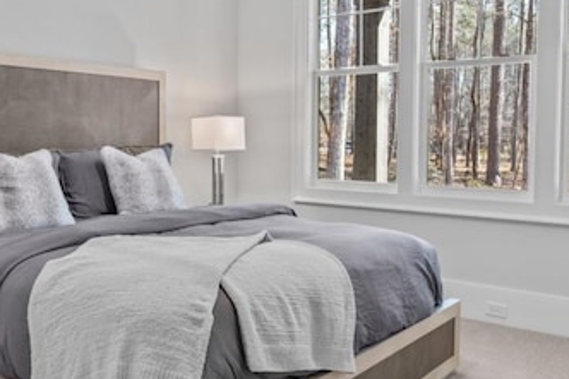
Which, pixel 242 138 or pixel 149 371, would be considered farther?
pixel 242 138

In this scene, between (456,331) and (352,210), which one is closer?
(456,331)

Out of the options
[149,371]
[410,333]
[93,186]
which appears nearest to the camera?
[149,371]

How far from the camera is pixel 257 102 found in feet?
16.8

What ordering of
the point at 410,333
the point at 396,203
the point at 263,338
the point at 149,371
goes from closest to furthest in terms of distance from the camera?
the point at 149,371, the point at 263,338, the point at 410,333, the point at 396,203

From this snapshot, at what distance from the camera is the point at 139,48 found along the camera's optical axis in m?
4.38

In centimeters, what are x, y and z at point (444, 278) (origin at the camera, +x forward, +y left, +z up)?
(429, -103, -57)

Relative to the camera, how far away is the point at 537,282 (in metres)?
3.98

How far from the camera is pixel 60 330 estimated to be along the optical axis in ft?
5.76

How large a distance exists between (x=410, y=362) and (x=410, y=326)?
17 centimetres

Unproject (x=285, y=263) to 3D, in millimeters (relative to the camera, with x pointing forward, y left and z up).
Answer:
(2141, 1, -243)

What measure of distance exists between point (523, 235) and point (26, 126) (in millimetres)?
3013

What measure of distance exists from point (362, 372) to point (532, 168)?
2.15 meters

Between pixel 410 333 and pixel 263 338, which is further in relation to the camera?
pixel 410 333

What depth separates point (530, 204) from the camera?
13.2 feet

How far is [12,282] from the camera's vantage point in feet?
6.47

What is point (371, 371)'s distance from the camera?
8.10ft

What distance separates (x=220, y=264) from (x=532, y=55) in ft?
9.36

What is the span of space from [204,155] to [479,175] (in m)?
2.01

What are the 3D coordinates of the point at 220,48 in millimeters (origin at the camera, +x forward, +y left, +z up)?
(5054, 520, 1128)

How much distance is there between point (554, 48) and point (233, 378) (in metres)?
3.02

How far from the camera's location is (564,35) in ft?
12.6

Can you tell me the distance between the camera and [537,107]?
12.9 ft
